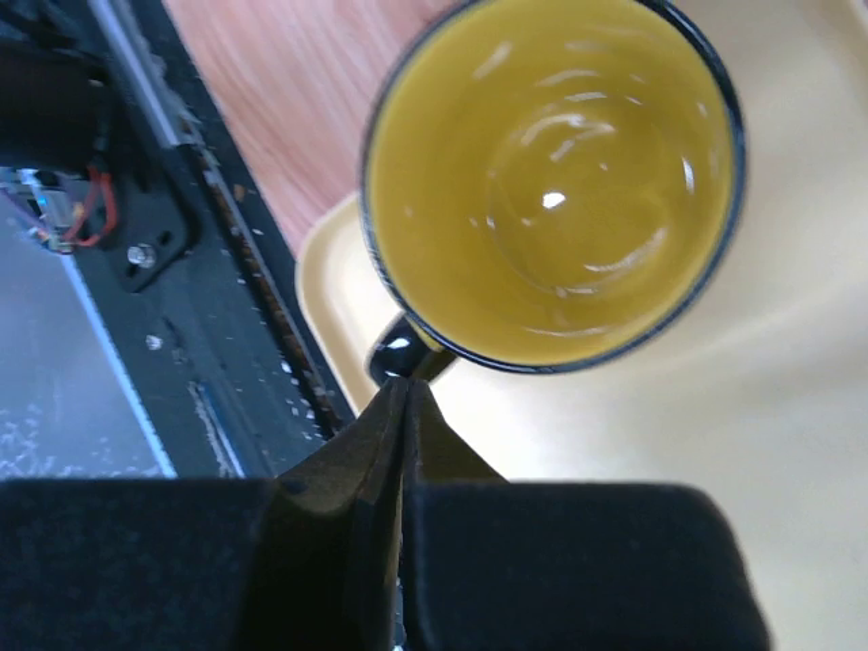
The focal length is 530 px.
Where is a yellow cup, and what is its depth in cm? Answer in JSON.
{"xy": [552, 162], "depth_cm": 17.9}
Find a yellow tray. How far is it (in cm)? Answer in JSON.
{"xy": [742, 406], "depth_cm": 18.3}
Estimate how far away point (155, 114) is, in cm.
28.9
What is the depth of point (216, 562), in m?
0.030
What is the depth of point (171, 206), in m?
0.282
